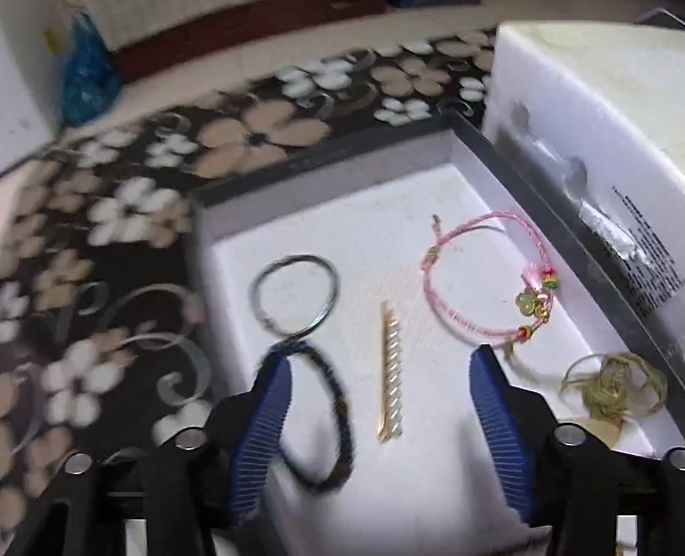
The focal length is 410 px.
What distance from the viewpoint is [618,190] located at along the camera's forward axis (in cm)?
14.7

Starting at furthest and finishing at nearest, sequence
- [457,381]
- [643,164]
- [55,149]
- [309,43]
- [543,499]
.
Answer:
[309,43] > [55,149] > [457,381] > [643,164] > [543,499]

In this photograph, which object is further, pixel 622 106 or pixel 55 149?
pixel 55 149

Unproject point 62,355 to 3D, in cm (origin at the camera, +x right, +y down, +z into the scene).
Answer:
(-17.8, 5.0, 20.7)

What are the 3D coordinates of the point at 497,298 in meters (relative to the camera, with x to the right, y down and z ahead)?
(0.079, 0.011, 0.196)

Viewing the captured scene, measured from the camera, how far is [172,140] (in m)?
0.309

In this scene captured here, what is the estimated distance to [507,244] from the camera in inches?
8.42

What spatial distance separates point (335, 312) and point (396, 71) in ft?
0.820

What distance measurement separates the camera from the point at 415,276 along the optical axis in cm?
20.9

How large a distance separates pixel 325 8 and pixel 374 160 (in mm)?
1470

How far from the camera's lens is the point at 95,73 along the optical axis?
3.962 ft

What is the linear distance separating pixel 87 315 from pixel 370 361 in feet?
0.593

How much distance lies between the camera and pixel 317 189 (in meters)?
0.235

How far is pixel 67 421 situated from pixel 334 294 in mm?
176

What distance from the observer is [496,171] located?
0.686 ft

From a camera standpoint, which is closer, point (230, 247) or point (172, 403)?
point (172, 403)

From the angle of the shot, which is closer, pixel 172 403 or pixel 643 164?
pixel 643 164

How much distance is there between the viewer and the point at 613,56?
0.535 ft

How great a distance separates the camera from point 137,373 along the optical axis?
7.80 inches

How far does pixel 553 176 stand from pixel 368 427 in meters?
0.160

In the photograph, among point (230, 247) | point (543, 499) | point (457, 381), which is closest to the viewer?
point (543, 499)

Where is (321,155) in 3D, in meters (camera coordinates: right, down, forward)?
(-0.013, -0.069, 0.220)

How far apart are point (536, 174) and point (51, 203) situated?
1.253 ft
